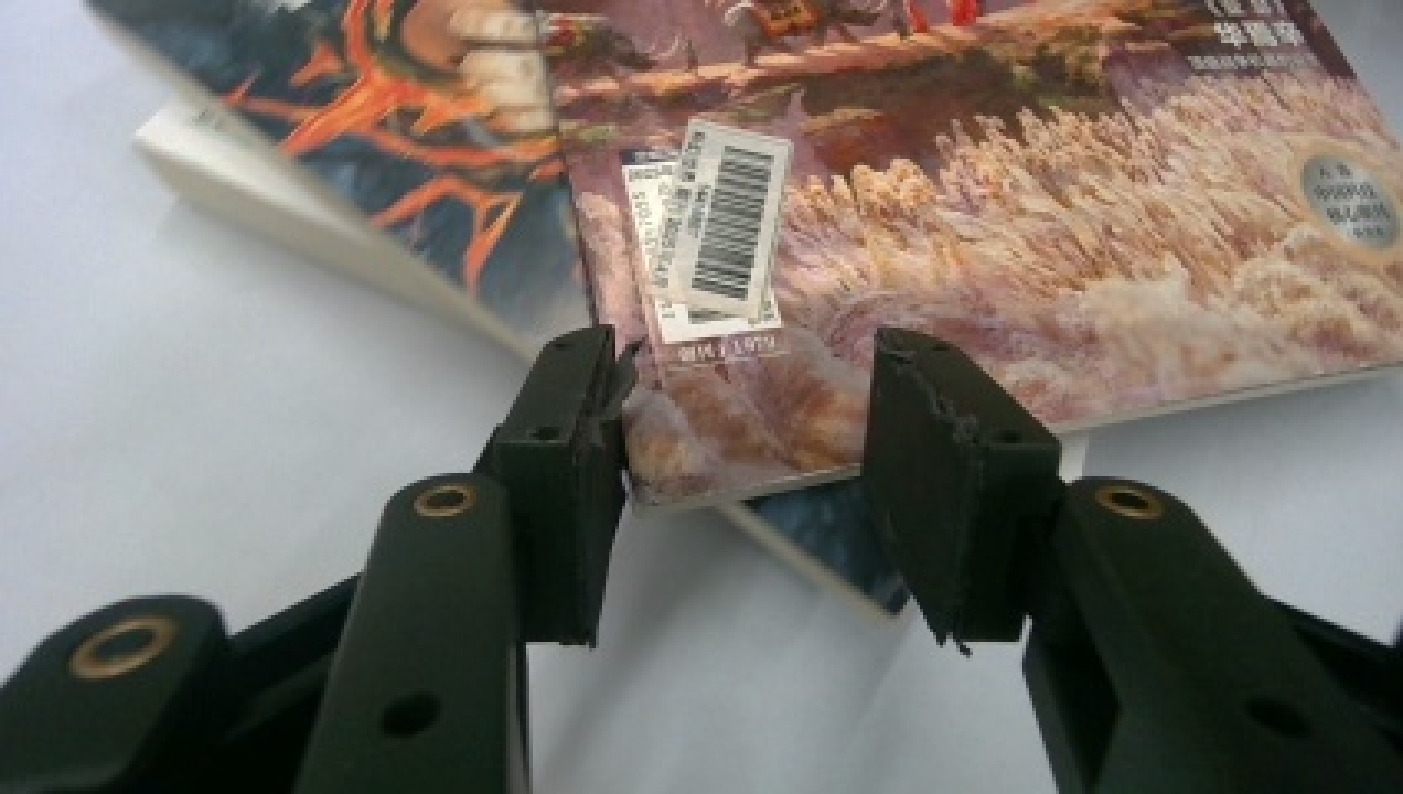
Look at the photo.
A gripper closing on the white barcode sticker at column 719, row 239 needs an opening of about 18 mm.
